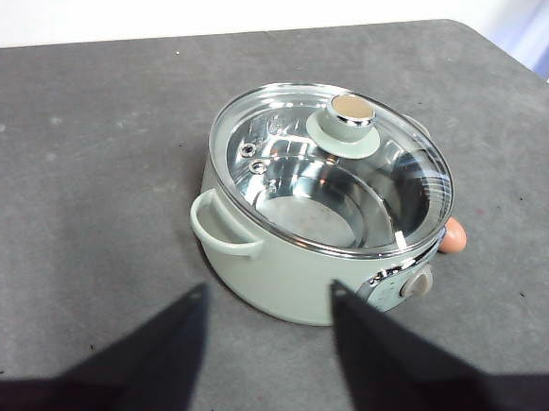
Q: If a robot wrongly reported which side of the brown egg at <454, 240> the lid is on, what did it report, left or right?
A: right
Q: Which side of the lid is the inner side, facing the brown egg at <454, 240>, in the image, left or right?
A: right
